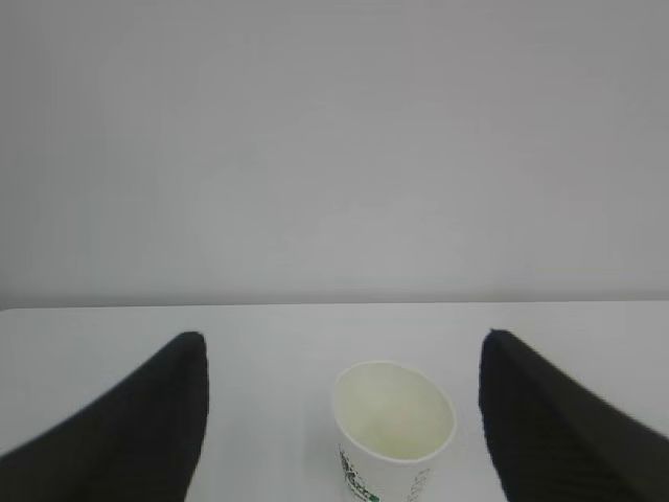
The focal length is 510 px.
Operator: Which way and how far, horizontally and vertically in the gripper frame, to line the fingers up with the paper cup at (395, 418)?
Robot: right 4.6 cm / down 22.0 cm
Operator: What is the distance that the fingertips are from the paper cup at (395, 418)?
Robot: 32.8 cm
